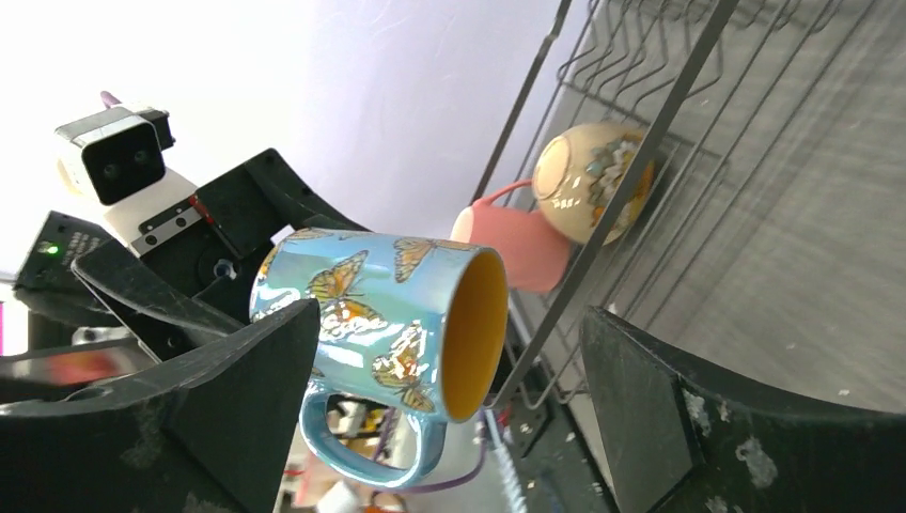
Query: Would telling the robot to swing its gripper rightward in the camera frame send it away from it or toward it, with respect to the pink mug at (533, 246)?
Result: toward it
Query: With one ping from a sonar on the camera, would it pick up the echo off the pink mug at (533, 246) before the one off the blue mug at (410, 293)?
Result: no
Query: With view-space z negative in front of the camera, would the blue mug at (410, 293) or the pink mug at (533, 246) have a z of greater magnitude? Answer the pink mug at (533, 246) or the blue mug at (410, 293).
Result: the pink mug
